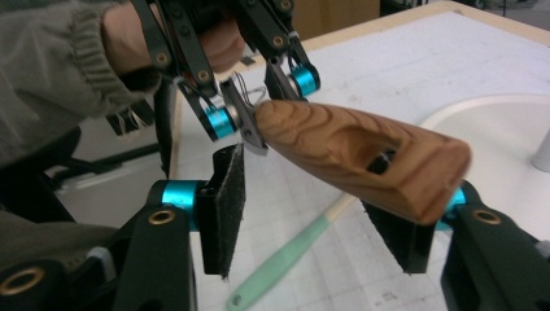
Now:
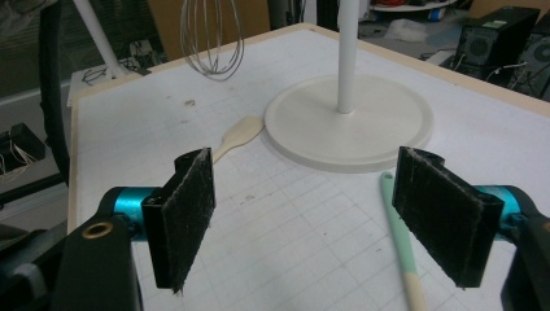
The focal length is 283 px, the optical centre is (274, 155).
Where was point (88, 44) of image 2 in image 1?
hidden
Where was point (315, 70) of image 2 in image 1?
[476, 80]
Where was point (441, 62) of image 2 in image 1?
out of view
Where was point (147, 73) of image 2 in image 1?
[252, 65]
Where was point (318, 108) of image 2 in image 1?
[494, 152]
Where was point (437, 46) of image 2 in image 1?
out of view
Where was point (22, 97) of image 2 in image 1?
hidden
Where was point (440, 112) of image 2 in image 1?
out of view
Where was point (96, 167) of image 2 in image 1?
hidden
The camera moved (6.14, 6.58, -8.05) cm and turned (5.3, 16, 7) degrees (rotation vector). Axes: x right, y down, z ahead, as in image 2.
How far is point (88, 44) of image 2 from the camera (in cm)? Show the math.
Same point in image 1: hidden, so can't triangulate
Depth ≈ 244.4 cm
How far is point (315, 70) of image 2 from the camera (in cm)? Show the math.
Same point in image 1: (476, 80)
Lens distortion: small
Without the rotation = (476, 80) rotated by (-5.3, -16, -7) degrees = (365, 100)
Shift in x = 365 − 315 = 50 px
Pixels from centre = 365 − 274 = 91 px
Depth = (focal length × move right − pixels from centre × move ahead) / shift = (283 × 6.14 − 91 × (-8.05)) / 50 = (1737.62 − (-732.55)) / 50 = 2470.17 / 50 = 49.4 cm
